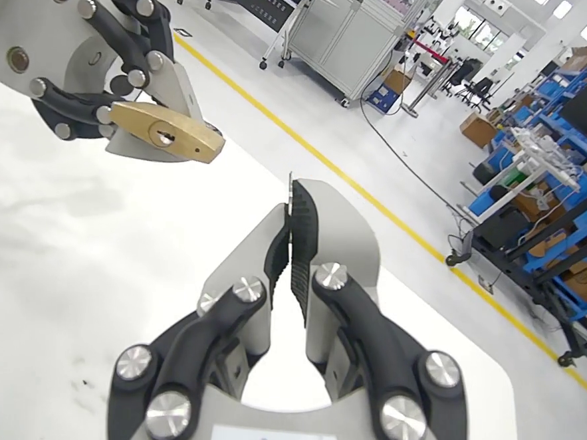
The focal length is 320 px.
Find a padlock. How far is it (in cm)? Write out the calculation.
Location: (170, 132)
Endpoints: (109, 107), (220, 150)
Apparent size = √((220 - 109)² + (150 - 107)²) = 119 px
Real size ≈ 5.4 cm
Depth = focal length × real size / apparent size = 320 × 5.4 / 119 = 14.5 cm
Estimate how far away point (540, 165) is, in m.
2.111
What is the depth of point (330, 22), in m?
2.839
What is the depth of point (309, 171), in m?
1.976
